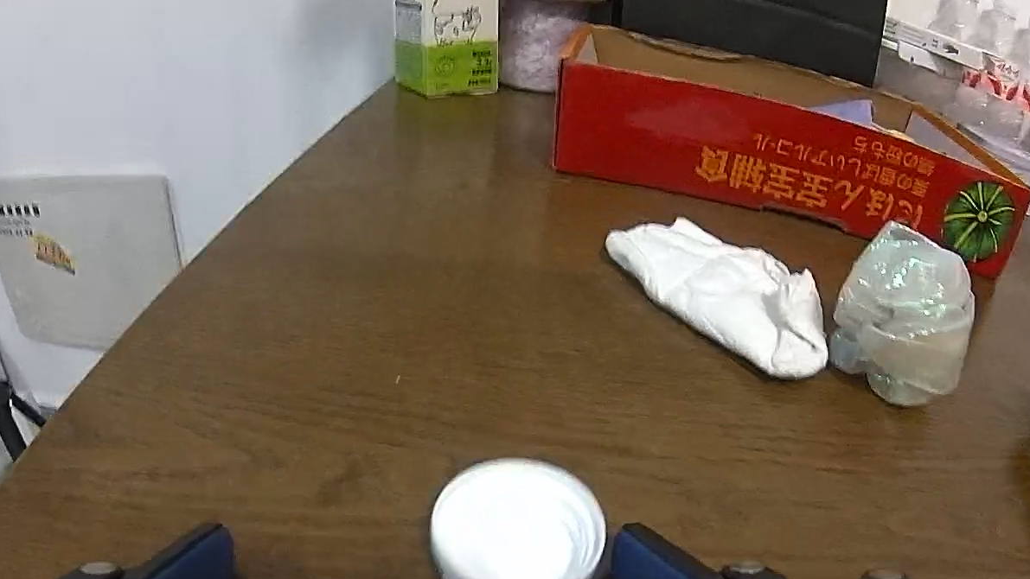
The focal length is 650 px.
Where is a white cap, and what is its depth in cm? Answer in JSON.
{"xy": [517, 539], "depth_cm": 14.3}
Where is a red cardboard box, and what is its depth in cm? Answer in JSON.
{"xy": [775, 163], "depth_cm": 32.3}
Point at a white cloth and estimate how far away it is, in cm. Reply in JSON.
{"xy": [719, 293], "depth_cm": 24.2}
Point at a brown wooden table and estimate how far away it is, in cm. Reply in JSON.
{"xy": [342, 284], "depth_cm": 26.7}
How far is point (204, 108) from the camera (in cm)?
74.9
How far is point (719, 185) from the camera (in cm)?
34.4
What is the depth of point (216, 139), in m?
0.775
